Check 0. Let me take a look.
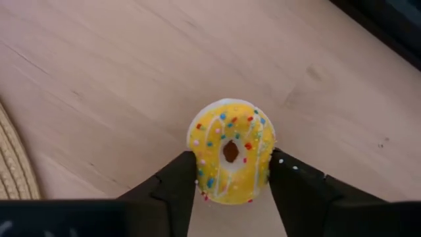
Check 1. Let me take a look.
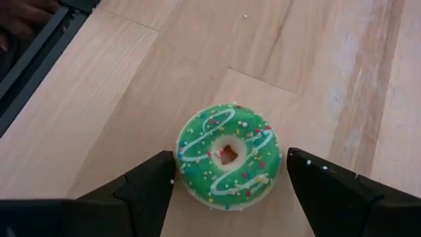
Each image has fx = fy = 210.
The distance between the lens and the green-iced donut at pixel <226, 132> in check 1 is 92 mm.
